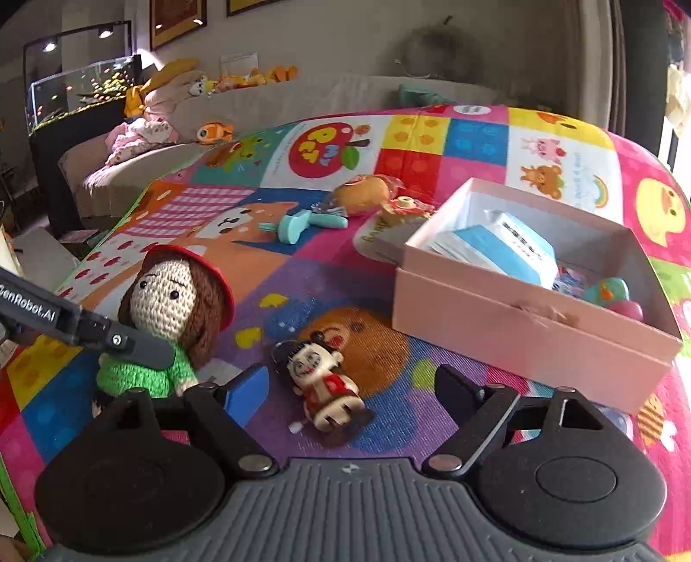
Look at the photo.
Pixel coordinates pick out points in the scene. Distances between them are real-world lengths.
**How much is the distance from the spot at pixel column 537, row 107 to the spot at pixel column 370, row 391?**
1107 mm

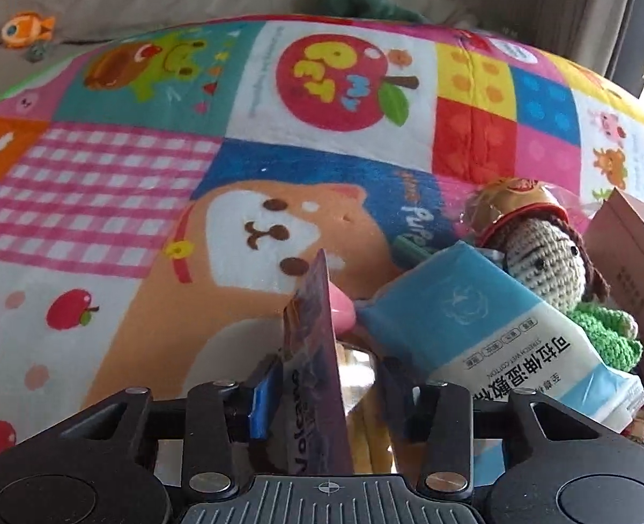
**How much is the distance from the spot at pixel column 130, row 169 to the spot at pixel column 156, row 121?**
69 mm

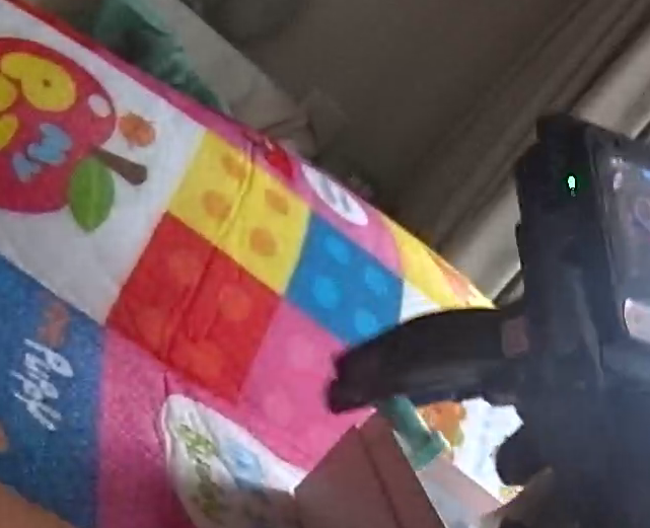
**How much is the distance from the spot at pixel column 198, row 522 to the spot at pixel column 117, row 6?**
878 mm

